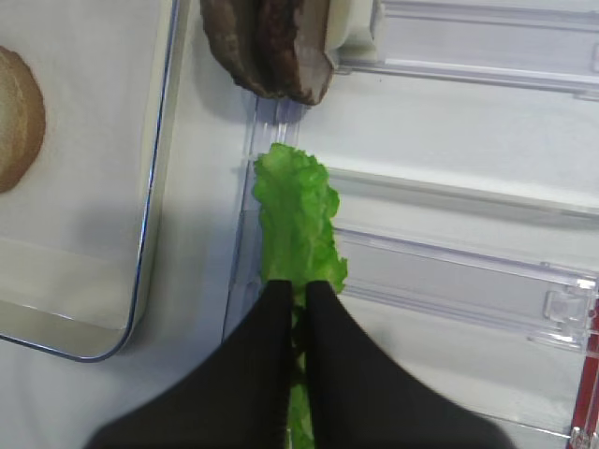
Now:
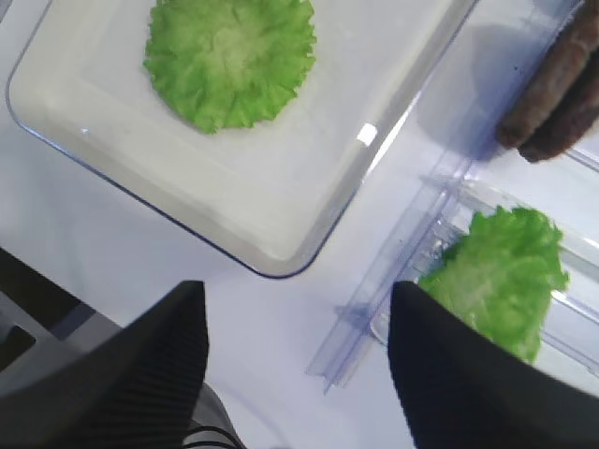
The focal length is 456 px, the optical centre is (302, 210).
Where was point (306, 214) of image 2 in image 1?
[128, 262]
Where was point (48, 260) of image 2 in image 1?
out of view
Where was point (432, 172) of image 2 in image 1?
[244, 159]
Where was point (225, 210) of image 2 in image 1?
[45, 290]
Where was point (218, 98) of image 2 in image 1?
out of view
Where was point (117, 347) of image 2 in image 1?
on the gripper
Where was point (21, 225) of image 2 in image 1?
out of view
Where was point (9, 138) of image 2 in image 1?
out of view
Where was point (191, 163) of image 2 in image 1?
out of view
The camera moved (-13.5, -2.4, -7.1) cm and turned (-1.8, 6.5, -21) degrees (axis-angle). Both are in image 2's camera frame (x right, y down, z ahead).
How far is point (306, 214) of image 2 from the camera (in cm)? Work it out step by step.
Match in image 1: (128, 262)
Lens distortion: small
Corrected for the turn = (128, 262) rotated by (1.8, -6.5, 21) degrees = (62, 171)
Shift in x = 62 - 306 = -244 px
Pixels from centre = 62 - 302 = -240 px
Depth = (focal length · move right - pixels from centre · move ahead) / shift = (456 · (-13.5) - (-240) · (-7.1)) / (-244) = (-6156 - 1704) / (-244) = -7860 / (-244) = 32.2 cm
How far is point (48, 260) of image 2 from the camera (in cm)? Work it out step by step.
Match in image 1: out of view, so can't triangulate
Estimated depth ≈ 34.8 cm
